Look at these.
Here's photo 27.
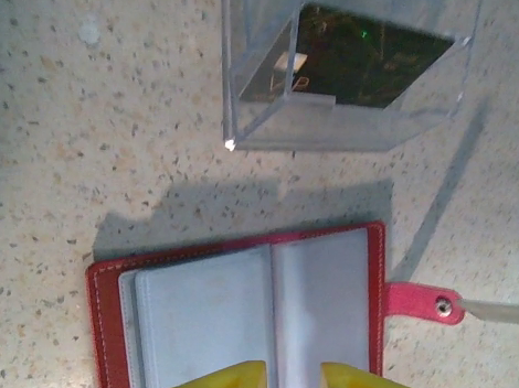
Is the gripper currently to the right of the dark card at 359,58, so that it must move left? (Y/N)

N

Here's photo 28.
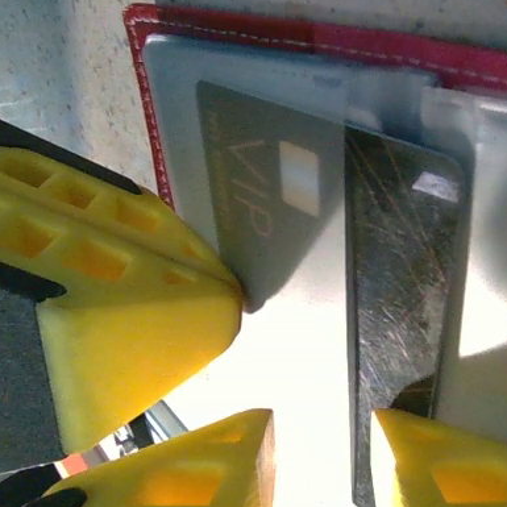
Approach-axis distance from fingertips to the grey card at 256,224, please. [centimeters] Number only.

2.3

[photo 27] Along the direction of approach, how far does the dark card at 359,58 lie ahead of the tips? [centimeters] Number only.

12.3

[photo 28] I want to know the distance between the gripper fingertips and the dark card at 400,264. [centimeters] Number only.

3.7

